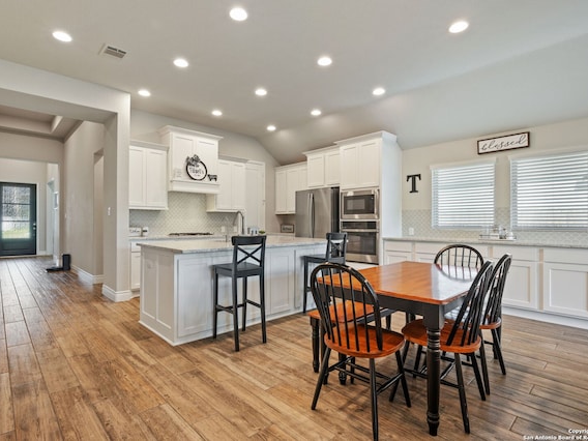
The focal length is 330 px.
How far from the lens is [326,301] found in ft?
6.67

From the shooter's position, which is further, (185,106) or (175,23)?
(185,106)

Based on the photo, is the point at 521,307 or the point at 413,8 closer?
the point at 413,8

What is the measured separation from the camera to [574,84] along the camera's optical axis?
12.5 feet

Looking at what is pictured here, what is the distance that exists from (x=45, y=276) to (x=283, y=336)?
588cm

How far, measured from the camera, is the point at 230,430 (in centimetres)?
182

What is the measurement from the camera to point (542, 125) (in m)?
4.37

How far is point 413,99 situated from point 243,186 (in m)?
3.53

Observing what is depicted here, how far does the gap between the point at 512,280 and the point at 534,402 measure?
7.48 feet

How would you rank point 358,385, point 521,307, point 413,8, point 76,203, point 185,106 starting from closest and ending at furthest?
point 358,385 < point 413,8 < point 521,307 < point 185,106 < point 76,203

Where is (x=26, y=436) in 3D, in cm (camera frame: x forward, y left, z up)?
(171, 145, -117)

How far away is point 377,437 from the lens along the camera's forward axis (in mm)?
1731

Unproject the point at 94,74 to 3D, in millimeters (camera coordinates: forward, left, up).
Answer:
(3997, 2508, 1842)

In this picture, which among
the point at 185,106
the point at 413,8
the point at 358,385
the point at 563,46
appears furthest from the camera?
the point at 185,106

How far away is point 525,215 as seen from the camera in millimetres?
4568

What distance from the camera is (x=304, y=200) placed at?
6440 mm

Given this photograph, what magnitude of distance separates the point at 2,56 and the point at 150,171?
2.22 metres

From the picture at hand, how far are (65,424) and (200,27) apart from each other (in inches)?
128

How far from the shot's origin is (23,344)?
2.98 meters

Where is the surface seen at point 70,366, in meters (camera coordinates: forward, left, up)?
(2.53, 1.78, -1.17)

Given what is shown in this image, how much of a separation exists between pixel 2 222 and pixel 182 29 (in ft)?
33.4

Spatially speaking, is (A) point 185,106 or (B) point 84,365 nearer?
(B) point 84,365

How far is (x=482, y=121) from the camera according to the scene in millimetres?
4647
